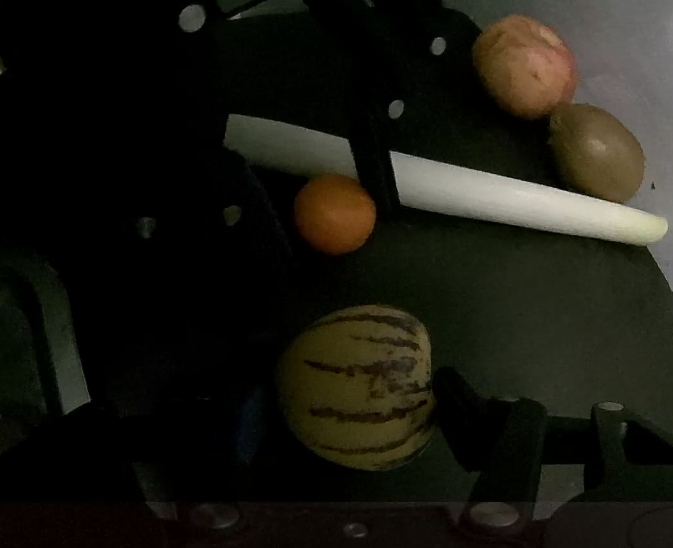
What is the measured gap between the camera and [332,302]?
19.6 centimetres

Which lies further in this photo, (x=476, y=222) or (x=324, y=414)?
(x=476, y=222)

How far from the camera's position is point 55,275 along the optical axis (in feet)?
0.522

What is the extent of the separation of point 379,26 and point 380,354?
0.098 m

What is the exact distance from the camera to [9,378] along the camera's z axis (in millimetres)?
149

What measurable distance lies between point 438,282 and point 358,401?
10.4 centimetres

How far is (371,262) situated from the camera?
207mm

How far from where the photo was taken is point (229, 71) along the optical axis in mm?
240

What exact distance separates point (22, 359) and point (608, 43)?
1.161 feet

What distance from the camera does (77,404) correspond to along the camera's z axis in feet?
0.475

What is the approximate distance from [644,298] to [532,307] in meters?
0.085

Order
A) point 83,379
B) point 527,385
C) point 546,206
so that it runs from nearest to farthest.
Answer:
point 83,379, point 527,385, point 546,206

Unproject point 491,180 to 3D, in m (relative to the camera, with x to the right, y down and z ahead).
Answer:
(0.072, -0.044, 0.212)

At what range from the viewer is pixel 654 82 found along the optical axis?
8.79 inches

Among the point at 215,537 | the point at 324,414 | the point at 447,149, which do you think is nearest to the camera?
the point at 215,537

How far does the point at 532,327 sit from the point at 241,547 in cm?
18.9

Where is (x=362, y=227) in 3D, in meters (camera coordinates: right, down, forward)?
(0.010, -0.018, 0.188)

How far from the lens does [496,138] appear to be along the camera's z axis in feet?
0.845

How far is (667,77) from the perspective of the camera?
214 mm

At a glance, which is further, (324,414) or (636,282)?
(636,282)

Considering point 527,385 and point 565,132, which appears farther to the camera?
point 565,132

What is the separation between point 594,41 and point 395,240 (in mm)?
197

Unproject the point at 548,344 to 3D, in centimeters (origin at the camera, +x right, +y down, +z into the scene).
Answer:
(9.9, 3.4, 20.7)
